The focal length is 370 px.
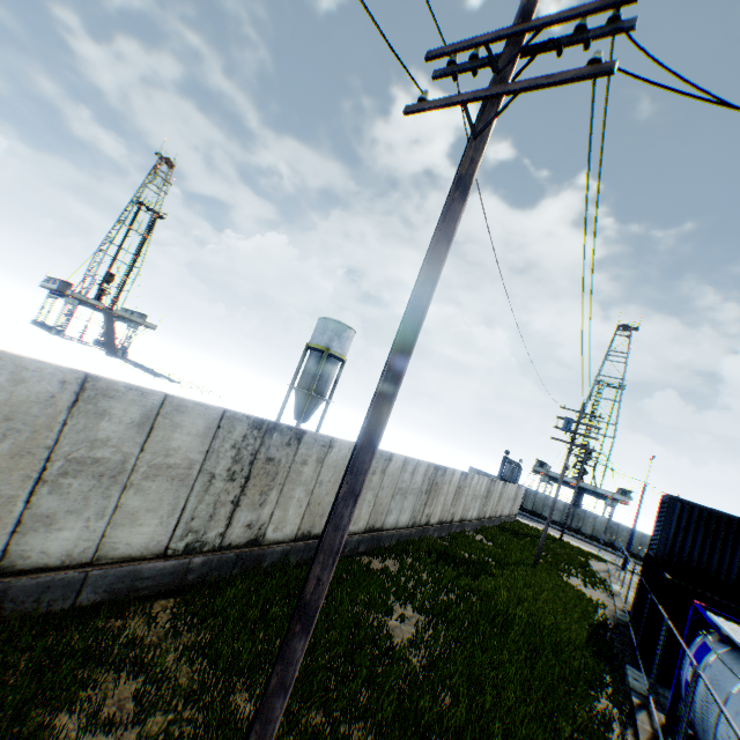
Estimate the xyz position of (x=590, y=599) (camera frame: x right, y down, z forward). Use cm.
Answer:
(1081, 1126, 1816)

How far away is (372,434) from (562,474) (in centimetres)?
2122

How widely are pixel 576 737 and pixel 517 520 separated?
33679 millimetres

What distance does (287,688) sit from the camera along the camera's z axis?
3.40m

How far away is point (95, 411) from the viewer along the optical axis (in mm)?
5535

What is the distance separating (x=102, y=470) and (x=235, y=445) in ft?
7.80

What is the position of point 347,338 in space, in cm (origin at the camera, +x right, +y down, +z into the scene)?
(-227, -320, 3728)

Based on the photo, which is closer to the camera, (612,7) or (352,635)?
(612,7)

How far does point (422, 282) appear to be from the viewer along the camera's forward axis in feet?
12.8

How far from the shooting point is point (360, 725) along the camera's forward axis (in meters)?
5.94

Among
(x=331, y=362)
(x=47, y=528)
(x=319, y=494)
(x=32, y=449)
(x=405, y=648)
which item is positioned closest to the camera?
(x=32, y=449)

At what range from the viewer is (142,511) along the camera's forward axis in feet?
21.2

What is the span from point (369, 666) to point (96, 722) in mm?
4192

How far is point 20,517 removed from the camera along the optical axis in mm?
5094

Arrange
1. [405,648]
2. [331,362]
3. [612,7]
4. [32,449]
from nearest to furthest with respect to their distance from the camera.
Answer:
[612,7] < [32,449] < [405,648] < [331,362]

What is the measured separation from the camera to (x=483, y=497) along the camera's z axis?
83.4ft

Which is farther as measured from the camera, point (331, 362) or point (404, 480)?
point (331, 362)

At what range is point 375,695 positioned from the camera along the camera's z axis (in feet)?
20.3

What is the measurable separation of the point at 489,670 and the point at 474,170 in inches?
395

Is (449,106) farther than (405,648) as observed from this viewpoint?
No

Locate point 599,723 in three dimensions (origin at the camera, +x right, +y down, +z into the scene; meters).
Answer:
(5.09, 7.83, 8.20)

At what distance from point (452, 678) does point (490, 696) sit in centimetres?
102

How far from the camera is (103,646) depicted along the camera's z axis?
5359 millimetres
